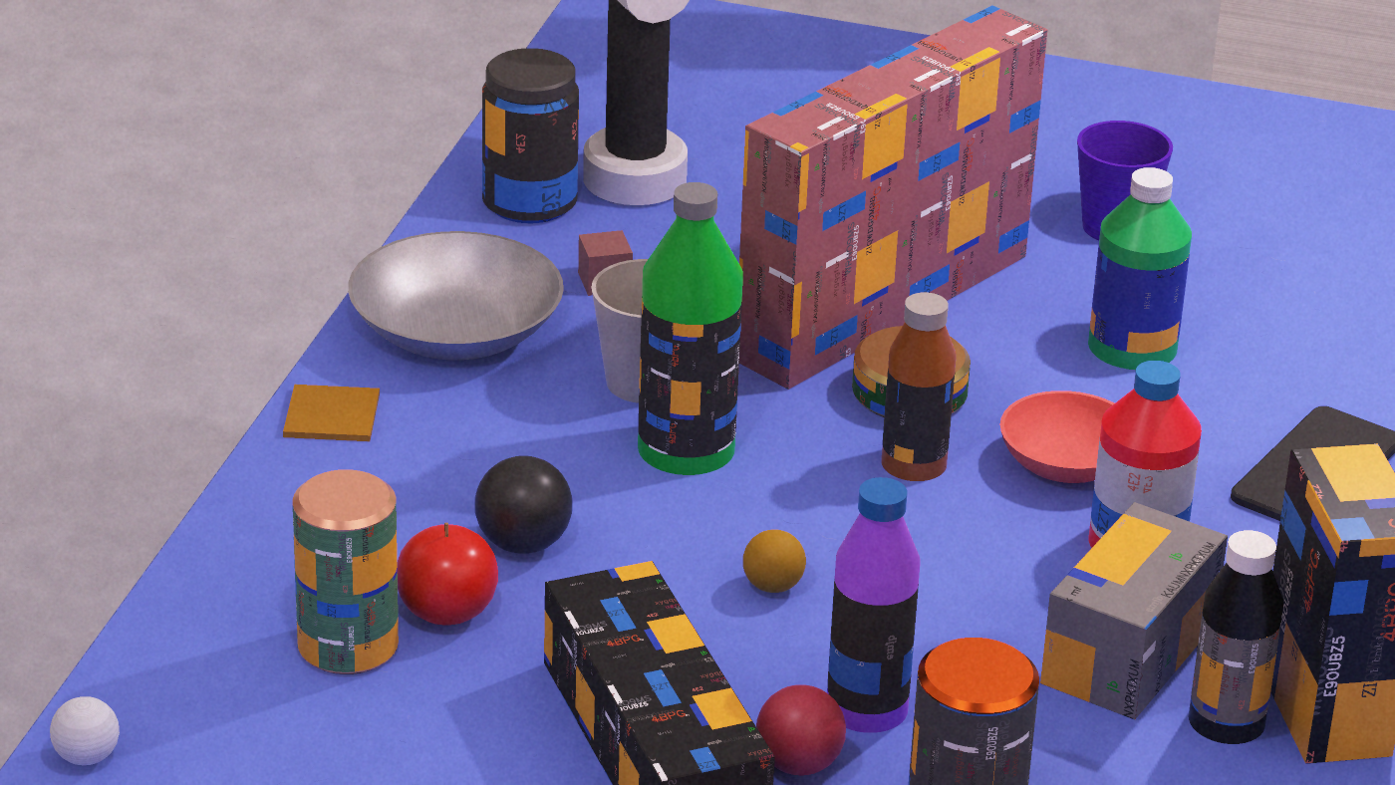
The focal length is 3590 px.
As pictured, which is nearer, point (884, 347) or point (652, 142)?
point (884, 347)

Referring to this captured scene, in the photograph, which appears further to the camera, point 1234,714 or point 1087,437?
point 1087,437

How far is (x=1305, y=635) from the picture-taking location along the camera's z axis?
2269mm

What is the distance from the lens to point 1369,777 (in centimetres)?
227.8

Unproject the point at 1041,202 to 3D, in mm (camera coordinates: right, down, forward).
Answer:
(276, -152, 2877)

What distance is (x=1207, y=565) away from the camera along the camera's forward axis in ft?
7.71

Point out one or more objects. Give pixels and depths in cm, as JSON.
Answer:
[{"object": "cup", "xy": [1115, 164], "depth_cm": 277.7}]

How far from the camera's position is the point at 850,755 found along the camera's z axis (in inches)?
89.74

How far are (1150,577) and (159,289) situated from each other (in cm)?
215.1

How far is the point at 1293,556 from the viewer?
7.490 ft

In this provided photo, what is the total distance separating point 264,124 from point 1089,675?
8.100 ft

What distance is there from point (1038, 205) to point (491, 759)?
82.4 cm

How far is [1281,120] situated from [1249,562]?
85.3 cm

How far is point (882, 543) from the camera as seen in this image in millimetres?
2230

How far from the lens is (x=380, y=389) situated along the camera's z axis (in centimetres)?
261.7

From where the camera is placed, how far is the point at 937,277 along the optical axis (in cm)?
272.1

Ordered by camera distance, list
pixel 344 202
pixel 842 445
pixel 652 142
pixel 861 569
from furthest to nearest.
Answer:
1. pixel 344 202
2. pixel 652 142
3. pixel 842 445
4. pixel 861 569

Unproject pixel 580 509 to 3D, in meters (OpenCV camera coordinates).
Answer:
(-0.082, 0.082, 2.497)
